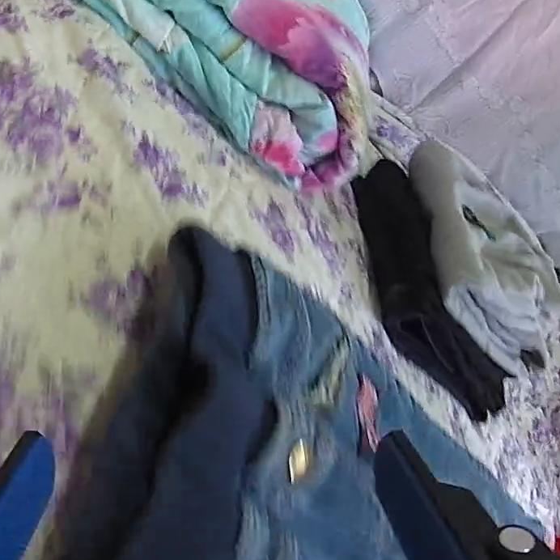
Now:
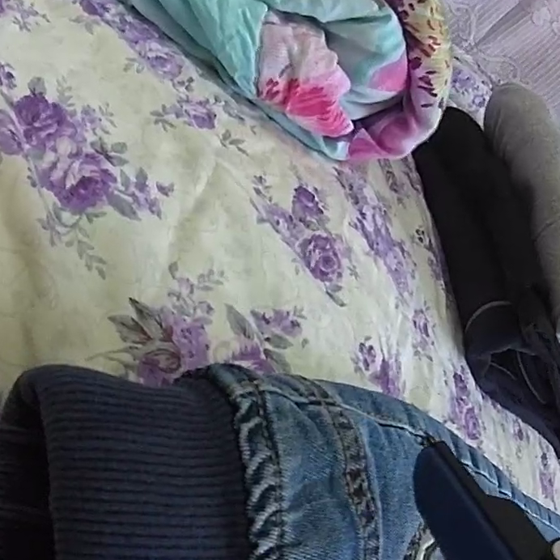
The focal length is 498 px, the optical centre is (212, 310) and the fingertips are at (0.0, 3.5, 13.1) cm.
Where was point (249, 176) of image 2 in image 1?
[244, 194]
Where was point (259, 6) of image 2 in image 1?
[253, 96]
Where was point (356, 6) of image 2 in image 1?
[308, 98]
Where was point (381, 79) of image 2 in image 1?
[322, 141]
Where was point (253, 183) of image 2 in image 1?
[247, 198]
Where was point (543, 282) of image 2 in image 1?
[434, 271]
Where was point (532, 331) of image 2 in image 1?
[427, 303]
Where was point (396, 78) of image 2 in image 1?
[331, 140]
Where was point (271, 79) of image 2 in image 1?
[257, 140]
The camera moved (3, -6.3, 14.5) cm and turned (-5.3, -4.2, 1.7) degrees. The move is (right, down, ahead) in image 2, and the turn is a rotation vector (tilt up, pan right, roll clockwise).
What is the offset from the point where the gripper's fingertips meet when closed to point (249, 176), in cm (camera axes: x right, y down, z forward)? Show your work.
Match in image 1: (244, 194)
Lens distortion: too large to triangulate
Depth ≈ 17.9 cm
Right of the camera = (x - centre x) × depth / focal length = (249 - 212) × 17.9 / 498 = 1.3 cm
Down from the camera = (y - centre y) × depth / focal length = (176 - 310) × 17.9 / 498 = -4.8 cm
From the fingertips = (right, down, depth) - fingertips = (1.3, -4.8, 17.9) - (0.0, 3.5, 13.1) = (1.3, -8.3, 4.8) cm
Would closing now pinch that exact spot? no
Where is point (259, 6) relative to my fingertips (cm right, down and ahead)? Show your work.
Match in image 1: (253, 96)
Lens distortion: too large to triangulate
Depth ≈ 18.2 cm
Right of the camera ≈ 2.0 cm
Down from the camera ≈ -12.9 cm
From the fingertips = (right, down, depth) - fingertips = (2.0, -12.9, 18.2) - (0.0, 3.5, 13.1) = (2.0, -16.4, 5.1) cm
Would closing now pinch that exact spot? no
